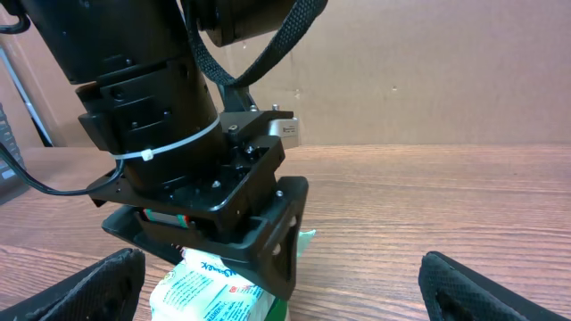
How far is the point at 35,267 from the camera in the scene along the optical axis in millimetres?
390

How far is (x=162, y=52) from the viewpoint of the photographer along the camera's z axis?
4.70 inches

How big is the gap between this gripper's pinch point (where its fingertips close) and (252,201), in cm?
4.9

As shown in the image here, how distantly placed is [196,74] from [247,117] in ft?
0.179

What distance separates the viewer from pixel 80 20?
4.17 inches

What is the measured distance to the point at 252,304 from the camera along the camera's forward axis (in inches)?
6.19

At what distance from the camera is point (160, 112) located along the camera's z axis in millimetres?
125

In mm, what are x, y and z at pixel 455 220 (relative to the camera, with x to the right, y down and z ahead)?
(222, 79, 369)

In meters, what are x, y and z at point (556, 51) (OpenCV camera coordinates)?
(0.432, -0.171, 0.454)

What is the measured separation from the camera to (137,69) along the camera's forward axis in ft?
0.382

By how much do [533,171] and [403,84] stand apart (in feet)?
0.809

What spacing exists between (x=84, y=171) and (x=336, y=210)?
603 millimetres

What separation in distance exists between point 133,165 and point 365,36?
0.499m

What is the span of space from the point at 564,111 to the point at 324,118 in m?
0.408

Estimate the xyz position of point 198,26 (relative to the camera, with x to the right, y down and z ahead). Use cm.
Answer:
(-4.0, -6.3, 13.6)

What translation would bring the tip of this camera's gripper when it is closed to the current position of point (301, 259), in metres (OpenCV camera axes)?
(0.022, 0.084, 0.245)

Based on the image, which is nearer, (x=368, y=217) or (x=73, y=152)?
(x=368, y=217)

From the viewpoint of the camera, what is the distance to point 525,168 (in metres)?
0.456

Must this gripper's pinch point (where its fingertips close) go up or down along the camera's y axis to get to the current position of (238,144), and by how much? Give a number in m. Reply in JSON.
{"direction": "up", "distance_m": 0.043}

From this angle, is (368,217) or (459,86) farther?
(459,86)

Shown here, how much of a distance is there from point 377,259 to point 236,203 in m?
0.255

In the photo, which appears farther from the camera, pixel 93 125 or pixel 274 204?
pixel 274 204

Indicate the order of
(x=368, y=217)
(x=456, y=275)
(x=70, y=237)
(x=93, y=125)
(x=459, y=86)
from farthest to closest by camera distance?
(x=459, y=86), (x=70, y=237), (x=368, y=217), (x=93, y=125), (x=456, y=275)

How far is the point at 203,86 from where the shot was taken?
14.1 centimetres

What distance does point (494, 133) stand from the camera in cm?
52.9

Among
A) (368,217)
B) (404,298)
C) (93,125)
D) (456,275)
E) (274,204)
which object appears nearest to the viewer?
(456,275)

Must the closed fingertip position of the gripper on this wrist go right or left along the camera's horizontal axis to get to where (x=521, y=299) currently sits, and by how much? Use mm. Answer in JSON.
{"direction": "right", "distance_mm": 52}
